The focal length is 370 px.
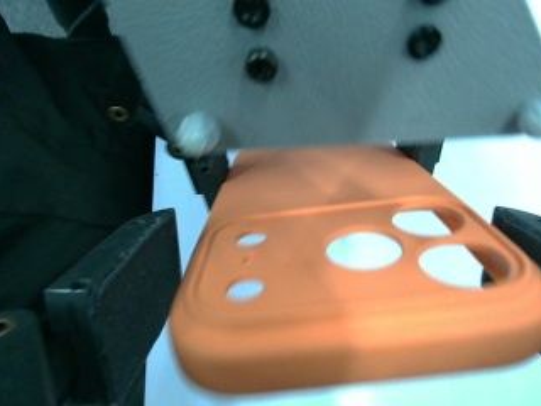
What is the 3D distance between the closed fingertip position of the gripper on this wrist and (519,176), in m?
0.197

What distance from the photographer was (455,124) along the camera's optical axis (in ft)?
0.330

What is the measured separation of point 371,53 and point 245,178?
0.189ft

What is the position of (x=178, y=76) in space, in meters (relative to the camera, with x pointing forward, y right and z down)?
(0.101, -0.025, -0.034)

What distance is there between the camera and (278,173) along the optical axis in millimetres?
128

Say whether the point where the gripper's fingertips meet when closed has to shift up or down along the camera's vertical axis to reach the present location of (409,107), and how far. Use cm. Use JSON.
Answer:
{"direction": "up", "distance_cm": 3.3}

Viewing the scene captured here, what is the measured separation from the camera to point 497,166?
237 millimetres

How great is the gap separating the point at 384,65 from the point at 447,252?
167 millimetres

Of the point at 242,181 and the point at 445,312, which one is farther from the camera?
the point at 242,181

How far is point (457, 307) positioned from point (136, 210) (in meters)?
0.263

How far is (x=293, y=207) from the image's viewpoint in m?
0.094

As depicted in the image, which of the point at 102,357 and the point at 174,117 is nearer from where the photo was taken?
the point at 102,357

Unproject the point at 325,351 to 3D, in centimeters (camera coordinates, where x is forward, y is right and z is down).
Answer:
(6.3, 1.0, 2.6)

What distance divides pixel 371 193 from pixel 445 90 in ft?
0.115

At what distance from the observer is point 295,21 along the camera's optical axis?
0.297 ft

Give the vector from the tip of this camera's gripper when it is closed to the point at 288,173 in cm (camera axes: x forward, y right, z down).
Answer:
(1.5, -1.2, -1.7)

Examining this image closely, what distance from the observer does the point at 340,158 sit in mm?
140

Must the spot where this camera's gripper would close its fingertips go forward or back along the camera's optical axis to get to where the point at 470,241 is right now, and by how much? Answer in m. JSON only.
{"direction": "back", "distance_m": 0.038}

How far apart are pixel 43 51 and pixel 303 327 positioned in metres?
0.355

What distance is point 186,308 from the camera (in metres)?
0.065

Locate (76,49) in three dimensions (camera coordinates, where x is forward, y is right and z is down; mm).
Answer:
(339, -171, -136)

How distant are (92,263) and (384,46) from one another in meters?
0.083

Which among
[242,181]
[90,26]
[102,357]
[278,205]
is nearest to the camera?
[102,357]

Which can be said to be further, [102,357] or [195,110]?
[195,110]

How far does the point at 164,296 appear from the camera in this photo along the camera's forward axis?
0.285ft

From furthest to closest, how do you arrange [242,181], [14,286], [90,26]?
[90,26], [14,286], [242,181]

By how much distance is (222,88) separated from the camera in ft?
0.334
